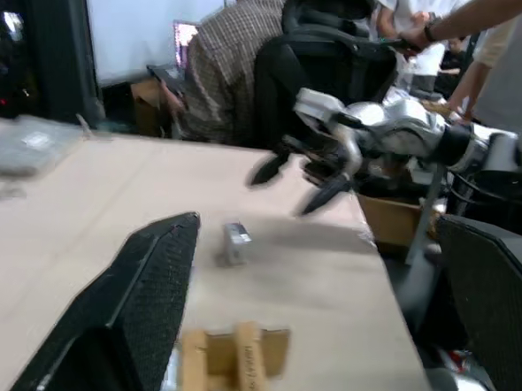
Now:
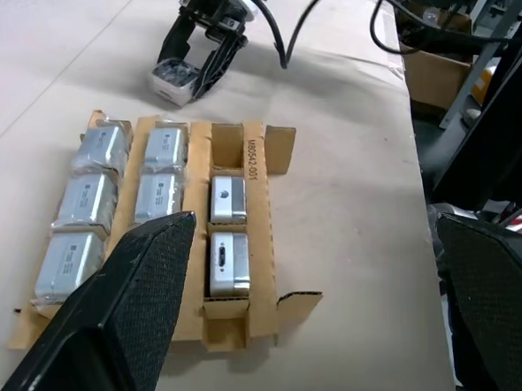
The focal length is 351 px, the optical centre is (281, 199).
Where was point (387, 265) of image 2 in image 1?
out of view
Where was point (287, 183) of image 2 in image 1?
[287, 386]
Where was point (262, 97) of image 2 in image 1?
[248, 287]
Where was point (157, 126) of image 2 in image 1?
hidden
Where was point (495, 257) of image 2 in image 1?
on the gripper
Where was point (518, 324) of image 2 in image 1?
on the gripper
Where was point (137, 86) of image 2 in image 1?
hidden
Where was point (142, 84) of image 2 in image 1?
hidden
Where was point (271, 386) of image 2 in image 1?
out of view
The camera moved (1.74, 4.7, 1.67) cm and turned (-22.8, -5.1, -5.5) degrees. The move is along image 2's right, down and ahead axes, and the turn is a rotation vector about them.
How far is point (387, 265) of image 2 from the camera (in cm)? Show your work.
In image 1: out of view, so can't triangulate
Estimated depth ~ 27.0 cm
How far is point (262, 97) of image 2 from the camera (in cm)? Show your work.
In image 1: (248, 287)
Lens distortion: small
Corrected for the turn = (248, 287) rotated by (22.8, 5.1, 5.5) degrees = (279, 143)
Parallax in y = 143 - 97 = 46 px
Pixels from centre = 143 - 199 = -56 px
Depth = (focal length * move down - pixels from centre * move ahead) / parallax = (351 * 4.7 - (-56) * 1.67) / 46 = (1649.7 - (-93.52)) / 46 = 1743.22 / 46 = 37.9 cm
